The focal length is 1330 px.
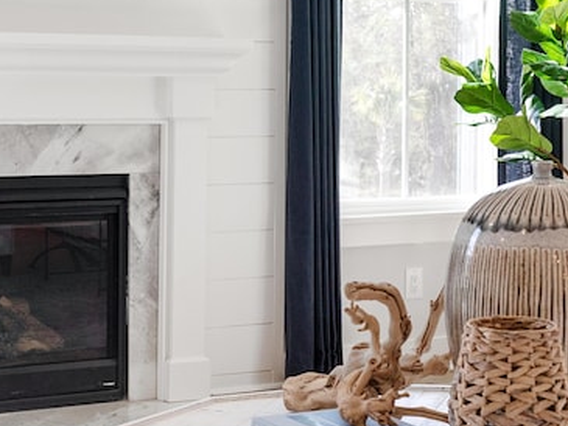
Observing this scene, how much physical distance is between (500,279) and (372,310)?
8.49ft

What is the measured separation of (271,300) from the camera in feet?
14.7

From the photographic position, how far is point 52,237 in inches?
164

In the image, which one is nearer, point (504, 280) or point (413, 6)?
point (504, 280)

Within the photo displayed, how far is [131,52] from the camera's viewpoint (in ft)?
13.1

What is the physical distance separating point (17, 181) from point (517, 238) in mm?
2285

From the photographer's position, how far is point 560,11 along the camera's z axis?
3.97 metres

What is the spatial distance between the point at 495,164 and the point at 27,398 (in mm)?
1937

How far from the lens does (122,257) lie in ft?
13.9

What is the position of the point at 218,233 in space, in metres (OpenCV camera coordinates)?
(-0.21, 0.07, 4.37)

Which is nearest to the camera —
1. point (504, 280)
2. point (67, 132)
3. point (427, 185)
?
point (504, 280)

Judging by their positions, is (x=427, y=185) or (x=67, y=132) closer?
(x=67, y=132)

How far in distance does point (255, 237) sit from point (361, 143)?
58 centimetres

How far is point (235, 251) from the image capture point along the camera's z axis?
442 cm

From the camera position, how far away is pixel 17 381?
4.10m

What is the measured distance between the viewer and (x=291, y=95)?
440 centimetres

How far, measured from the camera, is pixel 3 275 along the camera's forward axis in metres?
4.09

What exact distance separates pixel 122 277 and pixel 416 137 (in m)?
1.27

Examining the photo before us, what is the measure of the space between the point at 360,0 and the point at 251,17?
0.51 metres

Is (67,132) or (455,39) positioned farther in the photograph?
(455,39)

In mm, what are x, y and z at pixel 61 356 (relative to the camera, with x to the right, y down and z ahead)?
(-703, 454, 4197)

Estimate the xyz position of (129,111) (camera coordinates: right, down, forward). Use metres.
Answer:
(-0.48, -0.32, 4.16)

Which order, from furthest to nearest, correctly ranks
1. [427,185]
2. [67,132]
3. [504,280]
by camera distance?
[427,185]
[67,132]
[504,280]
